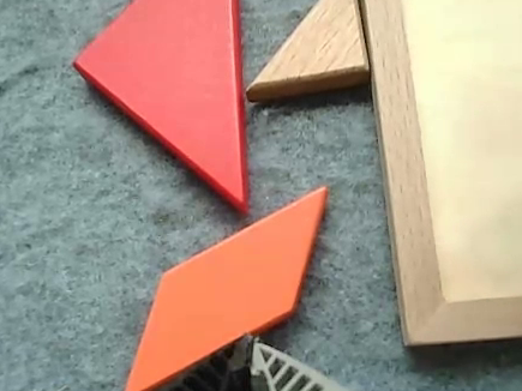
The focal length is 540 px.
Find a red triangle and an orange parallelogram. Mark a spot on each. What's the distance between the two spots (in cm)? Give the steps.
Red triangle: at (166, 60), depth ≈ 15.3 cm
Orange parallelogram: at (238, 288), depth ≈ 13.8 cm
Gap in the image plane ≈ 6.7 cm
Depth gap = 15.3 − 13.8 = 1.5 cm
Distance = √(gap in the image plane² + depth gap²) = √(6.7² + 1.5²) = 6.9 cm
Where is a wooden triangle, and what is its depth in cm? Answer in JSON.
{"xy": [323, 56], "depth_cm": 14.9}
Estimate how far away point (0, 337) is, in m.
0.150
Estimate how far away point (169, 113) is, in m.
0.150
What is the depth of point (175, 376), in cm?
13.5
